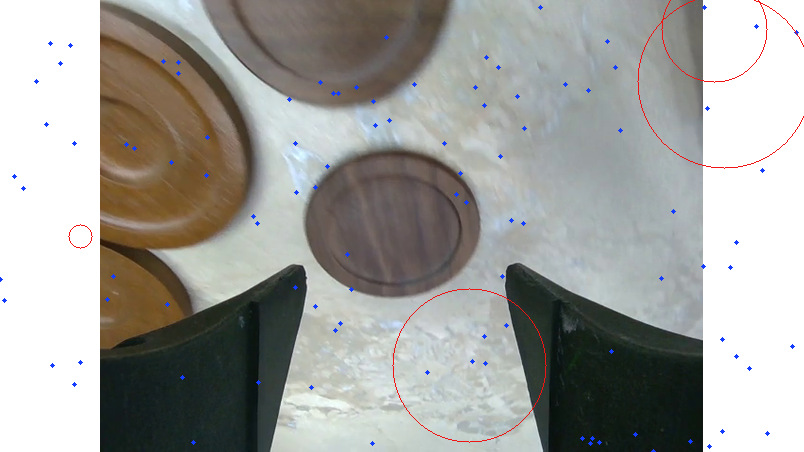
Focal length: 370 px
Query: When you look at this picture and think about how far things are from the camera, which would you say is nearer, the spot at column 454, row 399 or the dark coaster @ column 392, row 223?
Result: dark coaster @ column 392, row 223
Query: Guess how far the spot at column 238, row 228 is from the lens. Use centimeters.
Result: 19.5
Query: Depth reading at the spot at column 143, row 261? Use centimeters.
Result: 19.6
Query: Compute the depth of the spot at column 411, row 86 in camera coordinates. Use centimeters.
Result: 15.5
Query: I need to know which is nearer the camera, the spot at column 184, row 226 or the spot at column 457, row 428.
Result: spot at column 184, row 226
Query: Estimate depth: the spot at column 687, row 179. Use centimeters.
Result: 18.3
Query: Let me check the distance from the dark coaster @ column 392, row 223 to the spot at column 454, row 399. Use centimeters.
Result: 17.8
